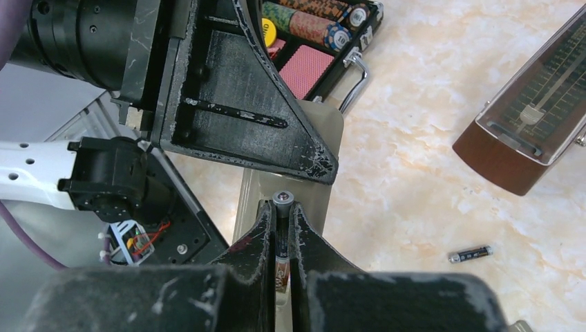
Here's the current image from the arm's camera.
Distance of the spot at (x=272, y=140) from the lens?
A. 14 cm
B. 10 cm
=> A
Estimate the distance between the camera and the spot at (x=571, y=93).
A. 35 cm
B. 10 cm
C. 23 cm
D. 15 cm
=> C
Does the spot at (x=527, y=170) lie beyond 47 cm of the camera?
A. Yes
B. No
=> B
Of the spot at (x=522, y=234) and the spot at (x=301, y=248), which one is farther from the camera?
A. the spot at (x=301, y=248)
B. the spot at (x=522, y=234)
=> B
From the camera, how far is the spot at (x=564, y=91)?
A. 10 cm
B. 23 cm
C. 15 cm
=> B
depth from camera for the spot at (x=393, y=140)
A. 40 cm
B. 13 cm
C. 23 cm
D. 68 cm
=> A
